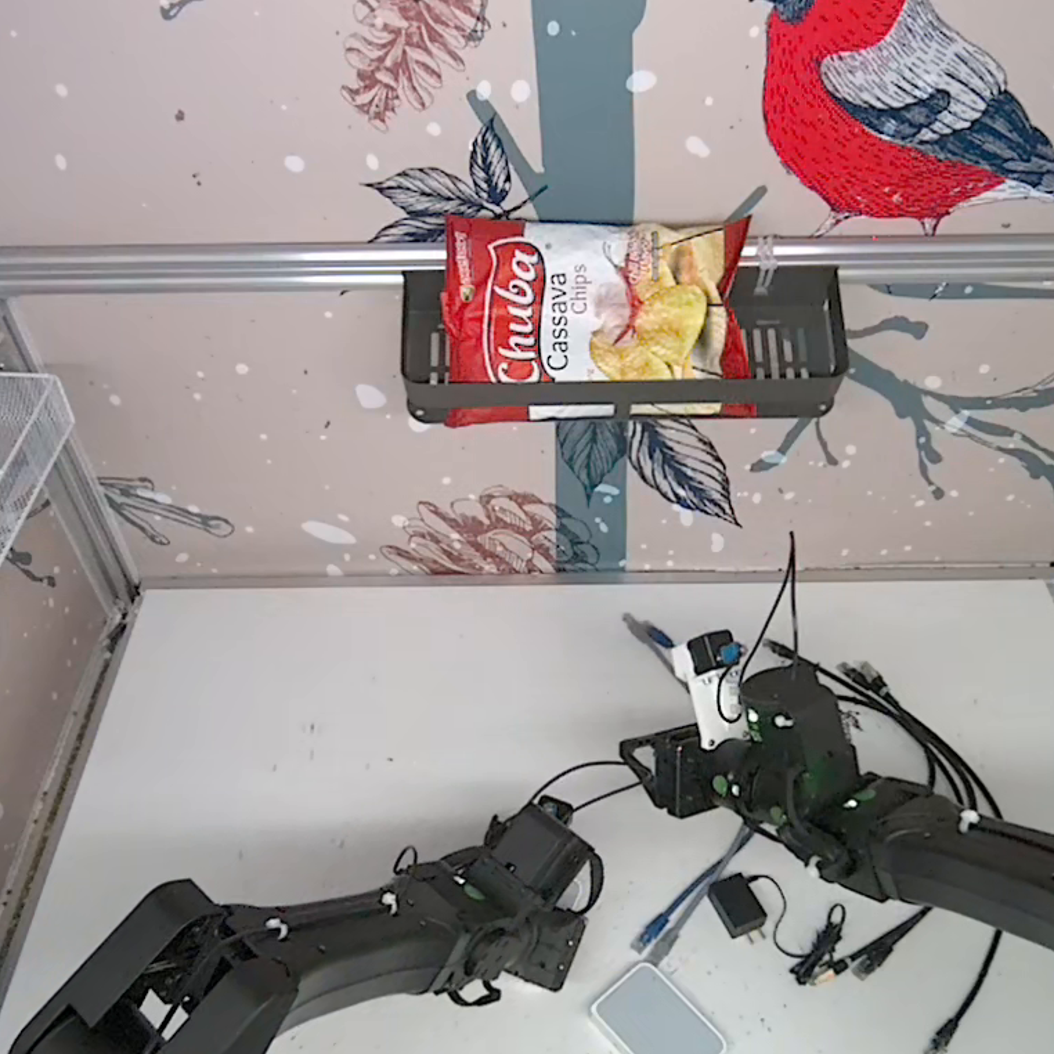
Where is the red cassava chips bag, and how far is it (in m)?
(524, 298), 0.907 m
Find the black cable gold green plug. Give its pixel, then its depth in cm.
(852, 672), 114.2 cm
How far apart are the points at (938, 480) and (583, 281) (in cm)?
55.2
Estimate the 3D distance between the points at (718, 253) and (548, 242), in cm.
15.1
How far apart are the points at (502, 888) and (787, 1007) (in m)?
0.329
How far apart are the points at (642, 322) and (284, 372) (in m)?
0.415
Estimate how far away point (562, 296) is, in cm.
90.6
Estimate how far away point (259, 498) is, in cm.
120.5
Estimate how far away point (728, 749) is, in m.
0.809
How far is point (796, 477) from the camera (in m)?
1.201
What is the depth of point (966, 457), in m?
1.177
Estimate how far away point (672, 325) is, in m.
0.908
